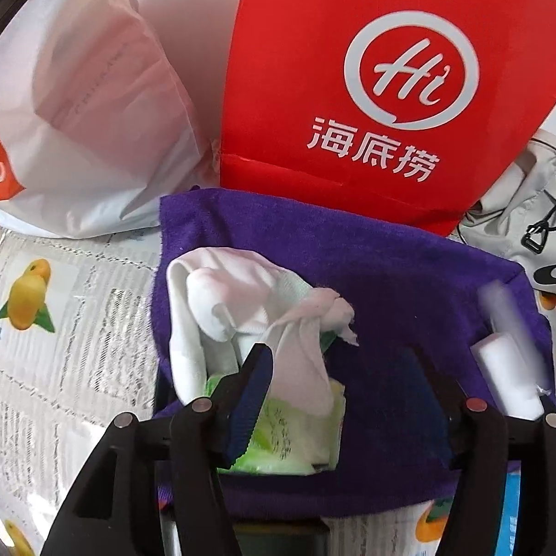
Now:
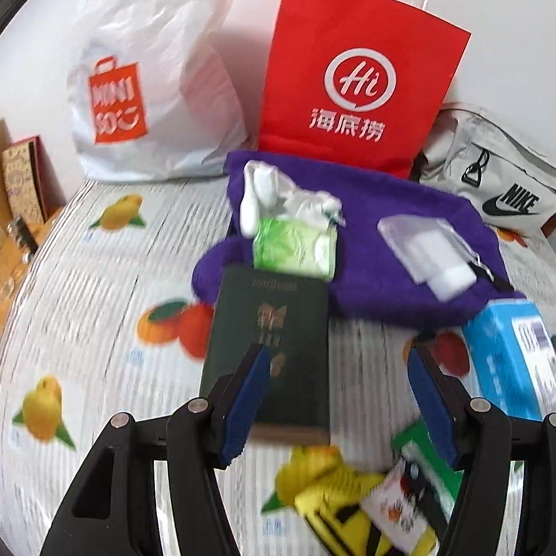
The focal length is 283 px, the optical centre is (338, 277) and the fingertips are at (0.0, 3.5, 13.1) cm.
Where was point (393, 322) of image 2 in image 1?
[412, 503]
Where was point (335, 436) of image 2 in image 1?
out of view
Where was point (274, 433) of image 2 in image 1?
out of view
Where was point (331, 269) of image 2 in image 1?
[333, 460]
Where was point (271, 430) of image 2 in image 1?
out of view
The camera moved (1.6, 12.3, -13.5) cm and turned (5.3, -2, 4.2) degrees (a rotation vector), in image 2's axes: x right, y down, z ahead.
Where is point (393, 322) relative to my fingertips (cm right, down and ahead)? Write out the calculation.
Same point in image 1: (412, 503)
Lens distortion: too large to triangulate
Depth ≈ 26.5 cm
Right of the camera = (x − centre x) × depth / focal length = (393 − 338) × 26.5 / 283 = 5.2 cm
Down from the camera = (y − centre y) × depth / focal length = (322 − 277) × 26.5 / 283 = 4.2 cm
Offset = (right, down, depth) − fingertips = (5.2, 4.2, 26.5) − (0.0, 3.5, 13.1) = (5.2, 0.7, 13.4) cm
Would closing now pinch that exact spot? no
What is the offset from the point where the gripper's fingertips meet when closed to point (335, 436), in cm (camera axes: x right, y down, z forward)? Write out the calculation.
Same point in image 1: out of view, so can't triangulate
Depth ≈ 19.9 cm
Right of the camera ≈ -0.2 cm
Down from the camera ≈ 12.6 cm
Offset = (right, down, depth) − fingertips = (-0.2, 12.6, 19.9) − (0.0, 3.5, 13.1) = (-0.2, 9.1, 6.8) cm
Would closing now pinch that exact spot? no
